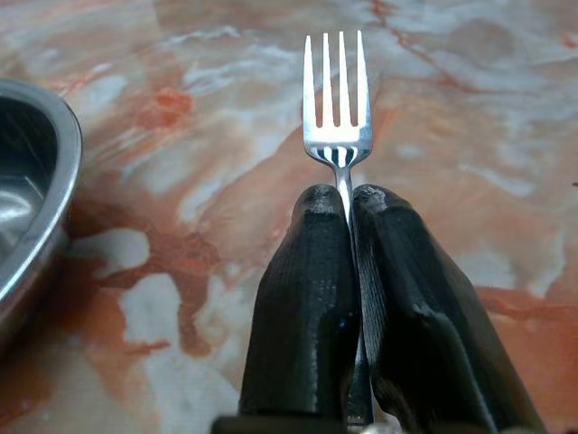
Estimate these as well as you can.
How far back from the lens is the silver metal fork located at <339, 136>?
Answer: about 13.2cm
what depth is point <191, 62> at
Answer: about 25.8cm
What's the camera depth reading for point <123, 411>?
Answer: about 11.0cm
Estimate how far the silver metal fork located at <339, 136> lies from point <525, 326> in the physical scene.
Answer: about 8.9cm
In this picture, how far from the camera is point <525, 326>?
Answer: about 12.2cm
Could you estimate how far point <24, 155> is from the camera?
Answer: about 16.6cm
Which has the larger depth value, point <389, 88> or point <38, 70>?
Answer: point <38, 70>
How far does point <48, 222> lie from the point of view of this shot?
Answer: about 10.5cm
